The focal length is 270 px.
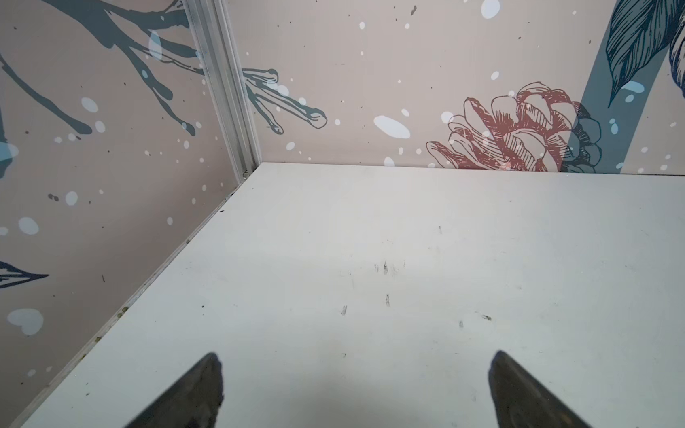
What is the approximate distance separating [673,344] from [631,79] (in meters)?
0.355

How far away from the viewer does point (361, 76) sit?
1.413 ft

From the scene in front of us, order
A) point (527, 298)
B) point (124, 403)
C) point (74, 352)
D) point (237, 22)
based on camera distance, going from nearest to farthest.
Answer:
point (124, 403), point (527, 298), point (74, 352), point (237, 22)

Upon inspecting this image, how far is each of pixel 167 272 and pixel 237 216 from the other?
10.3 cm

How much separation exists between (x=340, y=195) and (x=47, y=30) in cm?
32.3

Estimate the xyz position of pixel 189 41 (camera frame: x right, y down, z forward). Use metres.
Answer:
(-0.221, -0.234, 0.398)

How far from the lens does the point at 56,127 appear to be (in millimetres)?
260

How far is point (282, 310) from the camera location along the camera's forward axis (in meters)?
0.250

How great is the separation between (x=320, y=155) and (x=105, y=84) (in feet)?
0.997

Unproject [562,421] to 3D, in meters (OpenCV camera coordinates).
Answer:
(0.052, 0.046, 0.063)

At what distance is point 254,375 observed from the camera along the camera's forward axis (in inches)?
8.18

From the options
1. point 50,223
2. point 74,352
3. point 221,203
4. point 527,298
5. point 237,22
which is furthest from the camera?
point 221,203

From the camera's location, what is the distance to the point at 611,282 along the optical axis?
0.243 metres

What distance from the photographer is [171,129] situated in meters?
0.382

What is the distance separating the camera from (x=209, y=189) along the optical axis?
46.3cm

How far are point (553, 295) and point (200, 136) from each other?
1.613 ft

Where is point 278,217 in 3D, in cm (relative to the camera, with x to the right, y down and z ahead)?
(-8.3, 0.4, 36.3)

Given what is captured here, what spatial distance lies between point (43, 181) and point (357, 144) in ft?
1.274

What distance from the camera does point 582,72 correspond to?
37.1 centimetres

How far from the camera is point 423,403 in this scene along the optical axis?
0.602 ft

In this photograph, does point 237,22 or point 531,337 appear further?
point 237,22

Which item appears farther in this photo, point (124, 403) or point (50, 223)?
point (50, 223)
